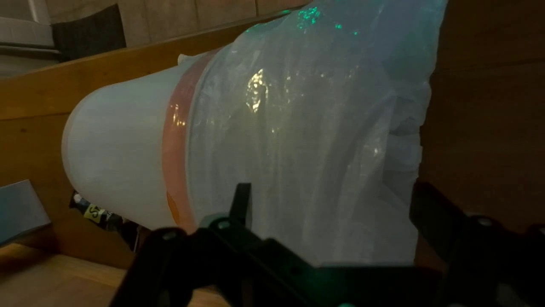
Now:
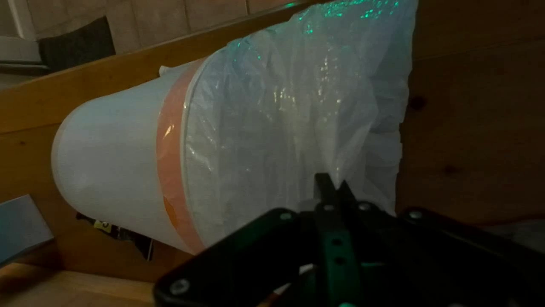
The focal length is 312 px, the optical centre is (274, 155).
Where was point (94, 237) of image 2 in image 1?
[85, 226]
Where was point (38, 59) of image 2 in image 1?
[51, 44]
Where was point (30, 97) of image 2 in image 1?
[30, 87]
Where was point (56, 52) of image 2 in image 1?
[68, 37]
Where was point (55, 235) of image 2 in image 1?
[52, 220]
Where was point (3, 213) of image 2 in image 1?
[3, 197]
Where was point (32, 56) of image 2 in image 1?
[45, 41]
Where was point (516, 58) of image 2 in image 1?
[486, 83]
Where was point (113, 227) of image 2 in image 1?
[102, 218]
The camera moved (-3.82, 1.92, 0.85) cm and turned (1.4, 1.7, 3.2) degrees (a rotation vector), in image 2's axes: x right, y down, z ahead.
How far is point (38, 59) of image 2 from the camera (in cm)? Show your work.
In image 1: (51, 44)
Lens distortion: small
Corrected for the turn = (51, 44) rotated by (-1.4, -1.7, -3.2) degrees = (33, 63)
Shift in x = 33 - 38 = -5 px, too small to triangulate
Depth ≈ 184.4 cm
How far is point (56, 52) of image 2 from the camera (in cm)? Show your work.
In image 1: (68, 37)
Lens distortion: small
Corrected for the turn = (68, 37) rotated by (-1.4, -1.7, -3.2) degrees = (50, 55)
Shift in x = 50 - 56 = -6 px, too small to triangulate
Depth ≈ 183.3 cm
